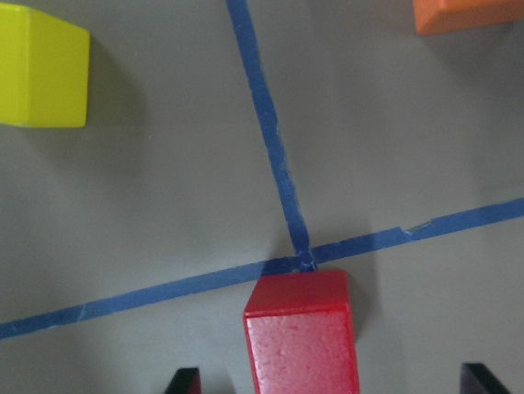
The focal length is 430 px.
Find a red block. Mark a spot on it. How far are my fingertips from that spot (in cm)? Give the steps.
Where the fingertips would meet: at (327, 375), depth ≈ 16.0 cm
Red block: at (297, 315), depth ≈ 19.5 cm
Ahead = object depth − fingertip depth = 19.5 − 16.0 = 3.5 cm
Right of the fingertips ≈ -1.1 cm
Down from the fingertips ≈ -1.5 cm
Total distance = √(ahead² + right² + down²) = √(3.5² + (-1.1)² + (-1.5)²) = 4.0 cm
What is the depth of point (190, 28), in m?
0.217
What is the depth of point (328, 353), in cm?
19.7
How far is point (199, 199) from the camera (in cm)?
23.6
